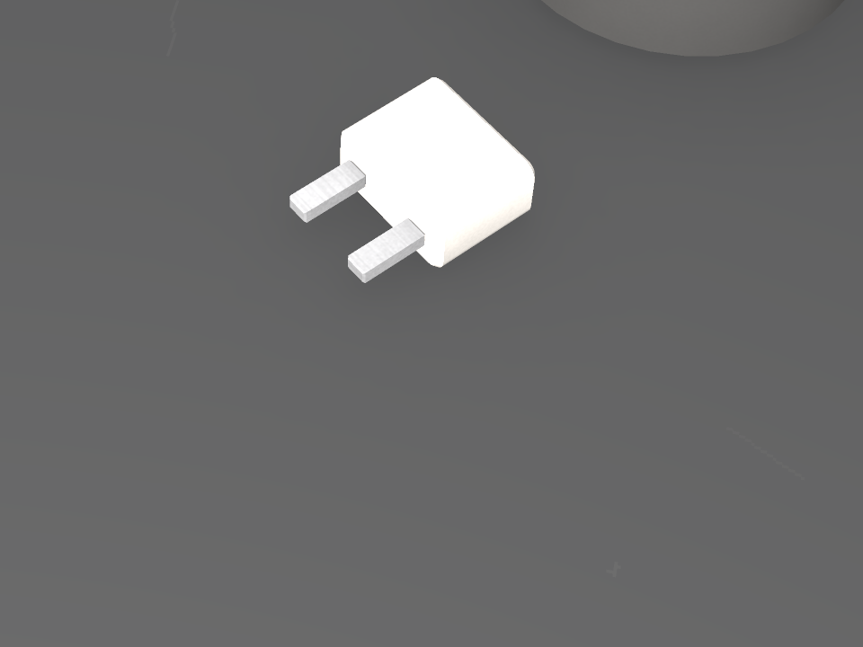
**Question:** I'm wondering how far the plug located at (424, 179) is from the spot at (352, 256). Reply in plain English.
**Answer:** The spot at (352, 256) and the plug located at (424, 179) sit about 2.5 centimeters from each other.

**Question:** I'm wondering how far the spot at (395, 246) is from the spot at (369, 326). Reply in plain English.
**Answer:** The spot at (369, 326) and the spot at (395, 246) sit about 1.9 centimeters from each other.

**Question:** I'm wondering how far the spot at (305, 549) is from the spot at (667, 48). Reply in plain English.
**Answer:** The spot at (667, 48) and the spot at (305, 549) sit about 16.6 centimeters from each other.

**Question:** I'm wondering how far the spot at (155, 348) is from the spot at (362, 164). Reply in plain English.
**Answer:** The spot at (362, 164) and the spot at (155, 348) sit about 6.5 centimeters from each other.

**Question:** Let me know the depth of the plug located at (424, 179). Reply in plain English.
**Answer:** The plug located at (424, 179) has a depth from the camera of 47.0 centimeters.

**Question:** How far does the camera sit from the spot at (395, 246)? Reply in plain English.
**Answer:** Relative to the camera, the spot at (395, 246) sits at a depth of 46.8 centimeters.

